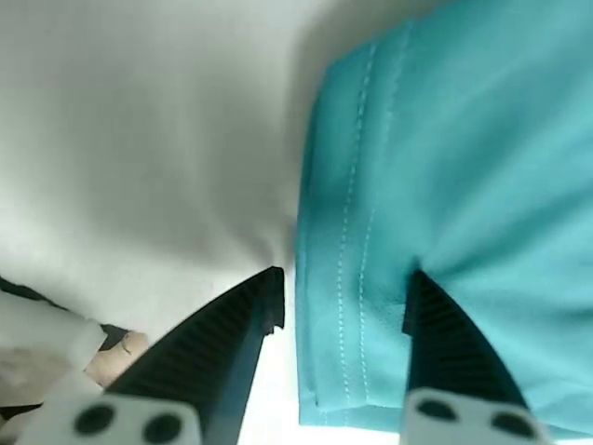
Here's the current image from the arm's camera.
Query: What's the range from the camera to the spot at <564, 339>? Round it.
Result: roughly 0.13 m
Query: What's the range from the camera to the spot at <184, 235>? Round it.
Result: roughly 0.12 m
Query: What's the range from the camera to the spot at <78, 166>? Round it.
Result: roughly 0.11 m
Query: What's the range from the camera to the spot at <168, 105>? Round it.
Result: roughly 0.10 m
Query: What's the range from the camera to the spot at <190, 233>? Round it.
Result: roughly 0.12 m
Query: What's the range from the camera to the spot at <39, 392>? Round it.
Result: roughly 0.13 m
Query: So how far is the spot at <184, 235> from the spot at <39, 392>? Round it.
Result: roughly 0.07 m
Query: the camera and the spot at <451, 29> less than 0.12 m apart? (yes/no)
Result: yes
